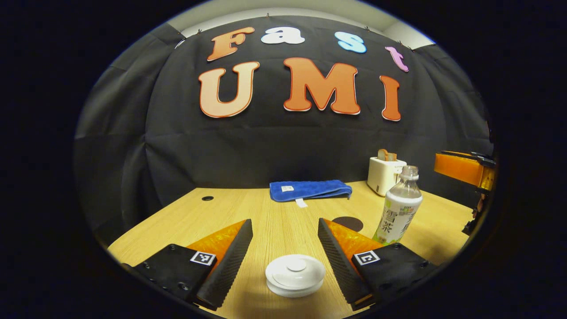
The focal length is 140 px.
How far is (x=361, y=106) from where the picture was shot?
22.06 inches

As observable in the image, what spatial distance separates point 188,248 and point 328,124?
2.140 ft

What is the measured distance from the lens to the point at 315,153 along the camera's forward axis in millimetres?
646

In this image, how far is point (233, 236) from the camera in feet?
0.336

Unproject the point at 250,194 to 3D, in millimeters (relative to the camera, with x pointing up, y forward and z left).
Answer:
(-172, 630, 154)

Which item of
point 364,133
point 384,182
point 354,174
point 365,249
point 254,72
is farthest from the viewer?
point 354,174

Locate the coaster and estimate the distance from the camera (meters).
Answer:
[347,223], 0.360 meters

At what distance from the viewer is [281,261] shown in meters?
0.172

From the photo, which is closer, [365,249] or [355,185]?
[365,249]

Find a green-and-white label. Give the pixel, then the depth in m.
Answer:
[398,208], 0.133 m

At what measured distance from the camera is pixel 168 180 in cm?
57.3

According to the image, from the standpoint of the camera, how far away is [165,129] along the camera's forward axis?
51.9cm

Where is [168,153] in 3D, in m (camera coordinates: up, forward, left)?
(0.050, 0.552, 0.595)

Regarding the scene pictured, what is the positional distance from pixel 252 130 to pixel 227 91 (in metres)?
0.254

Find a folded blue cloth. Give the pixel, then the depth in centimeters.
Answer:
[310,190], 59.6 centimeters

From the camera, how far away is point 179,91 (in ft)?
1.631

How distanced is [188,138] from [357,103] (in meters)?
0.844

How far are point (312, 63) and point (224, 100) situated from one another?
18.29 inches

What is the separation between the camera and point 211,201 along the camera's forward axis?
1.731 ft

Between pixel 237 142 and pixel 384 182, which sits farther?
pixel 237 142
